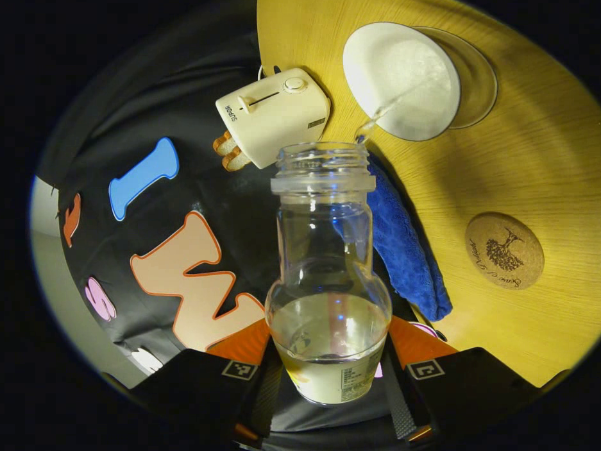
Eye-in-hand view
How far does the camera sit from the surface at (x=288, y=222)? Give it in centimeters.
The depth is 8.0 cm.
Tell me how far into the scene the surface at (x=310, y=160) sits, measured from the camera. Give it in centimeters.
The surface at (x=310, y=160) sits about 7.3 cm away.
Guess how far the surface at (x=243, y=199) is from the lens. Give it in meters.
Maybe 0.516 m.
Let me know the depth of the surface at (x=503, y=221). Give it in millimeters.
Approximately 86 mm.
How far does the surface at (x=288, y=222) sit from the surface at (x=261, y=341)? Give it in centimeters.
Roughly 7.6 cm.
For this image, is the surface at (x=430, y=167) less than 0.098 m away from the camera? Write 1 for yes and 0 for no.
0
